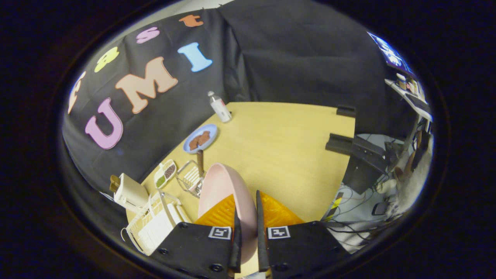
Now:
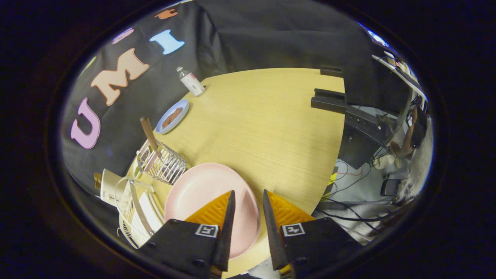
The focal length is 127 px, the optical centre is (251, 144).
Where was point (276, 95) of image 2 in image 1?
[297, 134]
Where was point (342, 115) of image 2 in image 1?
[348, 157]
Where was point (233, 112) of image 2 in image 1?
[260, 145]
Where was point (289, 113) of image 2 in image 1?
[306, 153]
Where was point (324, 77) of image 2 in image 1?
[339, 118]
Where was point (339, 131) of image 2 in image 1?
[343, 170]
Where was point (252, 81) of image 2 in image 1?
[276, 117]
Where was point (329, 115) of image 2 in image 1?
[337, 156]
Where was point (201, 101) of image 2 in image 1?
[228, 128]
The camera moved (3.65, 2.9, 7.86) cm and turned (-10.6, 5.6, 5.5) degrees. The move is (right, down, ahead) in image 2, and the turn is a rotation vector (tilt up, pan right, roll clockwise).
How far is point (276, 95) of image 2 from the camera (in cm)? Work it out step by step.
Match in image 1: (297, 134)
Lens distortion: too large to triangulate
Depth by eye ≈ 31.1 cm
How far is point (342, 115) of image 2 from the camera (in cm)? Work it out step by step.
Match in image 1: (348, 157)
Lens distortion: too large to triangulate
Depth by eye ≈ 19.9 cm
